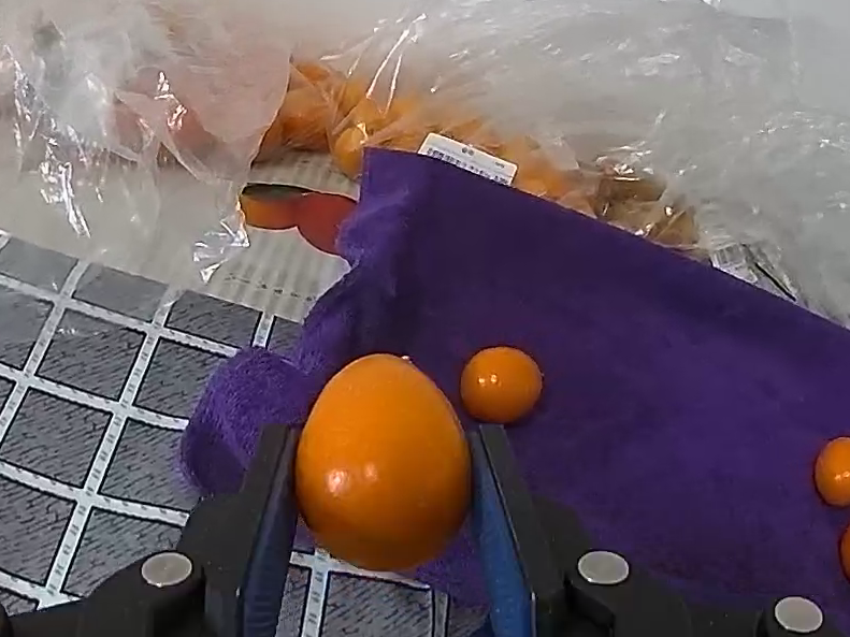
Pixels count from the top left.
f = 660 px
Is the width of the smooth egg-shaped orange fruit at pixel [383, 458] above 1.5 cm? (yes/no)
Yes.

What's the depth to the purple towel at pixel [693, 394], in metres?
Approx. 0.305 m.

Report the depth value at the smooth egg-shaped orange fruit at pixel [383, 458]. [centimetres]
Approx. 10.1 cm.

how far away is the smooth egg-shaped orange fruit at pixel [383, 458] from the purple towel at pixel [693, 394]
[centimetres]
Approx. 25.9 cm.

